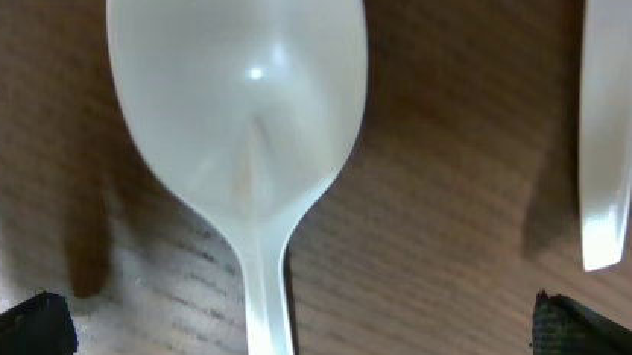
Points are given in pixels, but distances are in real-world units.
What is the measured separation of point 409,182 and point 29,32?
0.071 m

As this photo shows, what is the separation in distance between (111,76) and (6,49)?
0.054ft

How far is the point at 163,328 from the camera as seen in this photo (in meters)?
0.105

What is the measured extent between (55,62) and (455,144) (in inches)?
2.81

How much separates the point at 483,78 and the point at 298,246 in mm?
48

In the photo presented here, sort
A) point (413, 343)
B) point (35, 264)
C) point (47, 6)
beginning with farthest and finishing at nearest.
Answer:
point (413, 343)
point (35, 264)
point (47, 6)

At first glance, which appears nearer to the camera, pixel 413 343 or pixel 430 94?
pixel 430 94

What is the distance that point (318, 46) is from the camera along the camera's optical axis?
7.5 cm

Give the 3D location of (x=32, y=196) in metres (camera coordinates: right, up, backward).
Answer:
(-0.051, -0.003, -0.087)

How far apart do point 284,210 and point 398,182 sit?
23mm

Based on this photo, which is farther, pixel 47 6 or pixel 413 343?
pixel 413 343

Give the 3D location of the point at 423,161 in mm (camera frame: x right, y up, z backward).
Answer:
(20, 3, -95)

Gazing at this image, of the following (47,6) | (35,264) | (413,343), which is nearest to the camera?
(47,6)

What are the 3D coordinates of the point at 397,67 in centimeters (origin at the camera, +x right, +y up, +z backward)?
(1.4, 1.9, -8.5)

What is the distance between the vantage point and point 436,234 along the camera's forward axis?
103 millimetres

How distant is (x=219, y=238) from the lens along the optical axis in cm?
9.7

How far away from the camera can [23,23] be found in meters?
0.073

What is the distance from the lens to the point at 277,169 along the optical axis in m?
0.088

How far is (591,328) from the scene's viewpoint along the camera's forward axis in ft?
0.261

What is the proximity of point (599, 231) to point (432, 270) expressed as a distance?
0.036m

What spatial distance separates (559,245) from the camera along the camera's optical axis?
0.358 feet

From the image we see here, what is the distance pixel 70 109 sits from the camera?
0.081m
